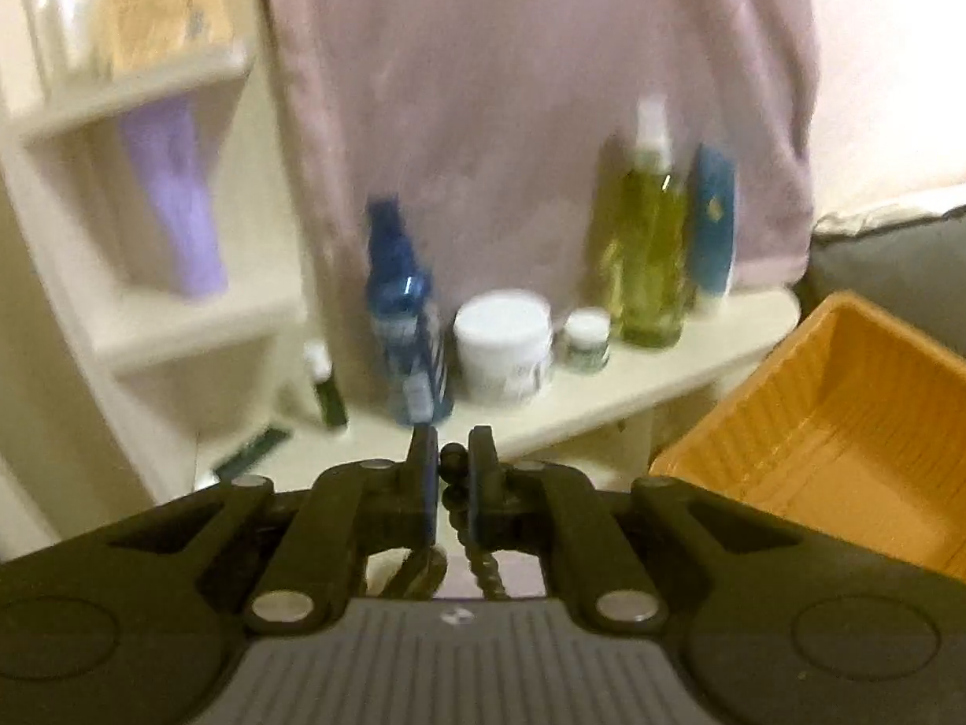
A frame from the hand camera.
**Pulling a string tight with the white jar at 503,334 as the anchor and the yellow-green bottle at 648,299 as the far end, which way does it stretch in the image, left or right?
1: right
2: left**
1

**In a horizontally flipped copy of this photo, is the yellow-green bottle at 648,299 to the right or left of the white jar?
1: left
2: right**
1

